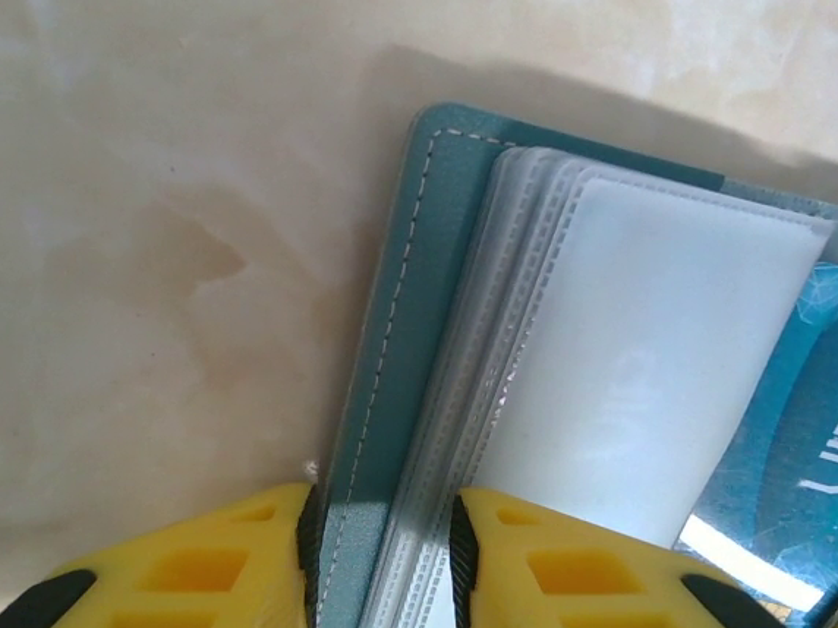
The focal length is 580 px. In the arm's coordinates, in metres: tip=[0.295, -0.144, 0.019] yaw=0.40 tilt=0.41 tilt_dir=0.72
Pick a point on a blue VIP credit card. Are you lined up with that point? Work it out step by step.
Blue VIP credit card: at (775, 518)
Going straight down, the gripper lands at: (385, 509)
Offset right in the picture ≈ 0.080 m
Offset up in the picture ≈ -0.015 m
Picture right, in the arm's axes = (cos(yaw), sin(yaw)) = (cos(0.40), sin(0.40)) = (0.921, 0.389)
Picture up, in the arm's axes = (-sin(yaw), cos(yaw)) = (-0.389, 0.921)
Move = offset right × picture right + offset up × picture up = 0.080 × (0.921, 0.389) + (-0.015) × (-0.389, 0.921) = (0.080, 0.017) m
Goal = tip + move = (0.295, -0.144) + (0.080, 0.017) = (0.375, -0.127) m
Distance to move = √(0.080² + 0.017²) = 0.082 m
Lined up (within 0.02 m)? 0.082 ≥ 0.02, so no
